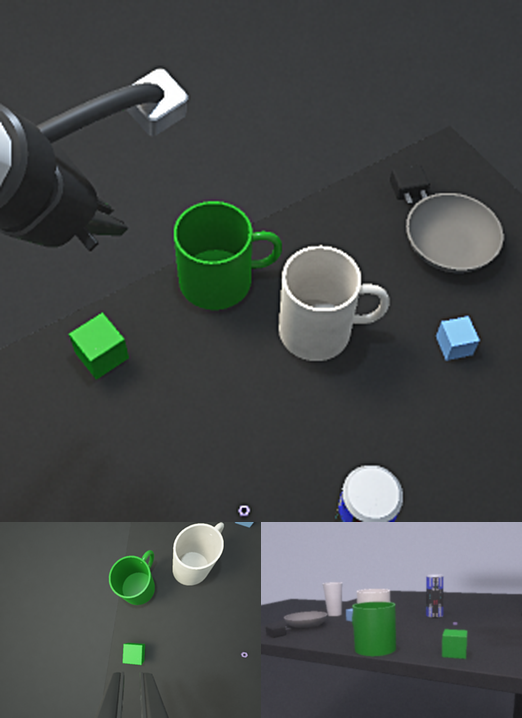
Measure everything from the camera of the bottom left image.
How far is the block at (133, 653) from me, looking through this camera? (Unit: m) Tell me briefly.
Around 0.374 metres.
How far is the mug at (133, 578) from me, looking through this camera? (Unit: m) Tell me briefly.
Around 0.428 metres.
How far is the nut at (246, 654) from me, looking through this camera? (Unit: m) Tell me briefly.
Around 0.356 metres.
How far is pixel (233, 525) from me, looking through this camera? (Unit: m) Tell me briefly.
Around 0.381 metres.
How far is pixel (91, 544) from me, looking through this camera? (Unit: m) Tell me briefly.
Around 1.319 metres.
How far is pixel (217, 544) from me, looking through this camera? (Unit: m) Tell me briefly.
Around 0.304 metres.
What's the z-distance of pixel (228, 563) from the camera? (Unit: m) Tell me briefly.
Around 0.378 metres.
